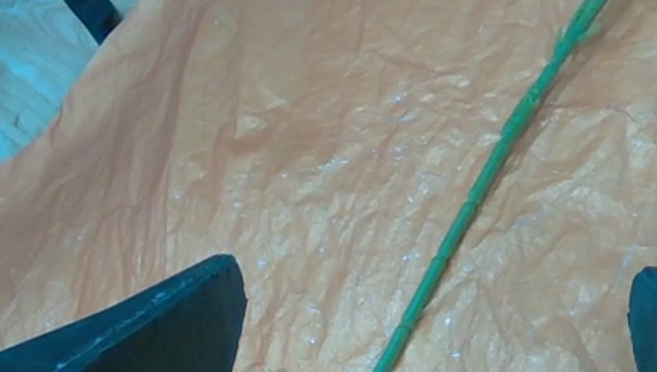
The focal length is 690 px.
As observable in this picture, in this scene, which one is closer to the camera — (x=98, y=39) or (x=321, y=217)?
(x=321, y=217)

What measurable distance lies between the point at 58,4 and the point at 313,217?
32.0cm

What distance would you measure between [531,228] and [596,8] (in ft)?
0.312

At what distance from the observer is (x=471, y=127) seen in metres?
0.294

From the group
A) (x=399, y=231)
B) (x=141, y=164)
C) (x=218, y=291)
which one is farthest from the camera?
(x=141, y=164)

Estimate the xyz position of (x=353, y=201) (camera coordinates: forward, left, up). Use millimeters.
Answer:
(320, -13, -7)

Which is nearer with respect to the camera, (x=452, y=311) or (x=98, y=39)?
(x=452, y=311)

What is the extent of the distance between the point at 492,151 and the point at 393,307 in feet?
0.255

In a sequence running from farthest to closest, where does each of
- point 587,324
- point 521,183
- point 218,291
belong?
1. point 521,183
2. point 587,324
3. point 218,291

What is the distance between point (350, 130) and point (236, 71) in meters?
0.083

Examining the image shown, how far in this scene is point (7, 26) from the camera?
57.9cm

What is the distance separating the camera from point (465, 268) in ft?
0.900

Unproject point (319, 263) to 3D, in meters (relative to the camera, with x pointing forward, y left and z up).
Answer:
(0.321, 0.003, -0.036)

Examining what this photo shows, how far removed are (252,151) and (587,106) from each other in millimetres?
172

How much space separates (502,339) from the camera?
0.255 m

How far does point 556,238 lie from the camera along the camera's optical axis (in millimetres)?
254

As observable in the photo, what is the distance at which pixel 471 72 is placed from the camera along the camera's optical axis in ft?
0.995

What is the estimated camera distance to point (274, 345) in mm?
321

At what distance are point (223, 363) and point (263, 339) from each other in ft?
0.610

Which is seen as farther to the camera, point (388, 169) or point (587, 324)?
point (388, 169)

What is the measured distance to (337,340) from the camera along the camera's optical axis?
30.3 centimetres

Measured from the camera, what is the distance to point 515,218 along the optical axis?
10.53 inches

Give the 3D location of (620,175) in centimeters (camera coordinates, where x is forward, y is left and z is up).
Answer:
(24.6, -11.1, 0.4)
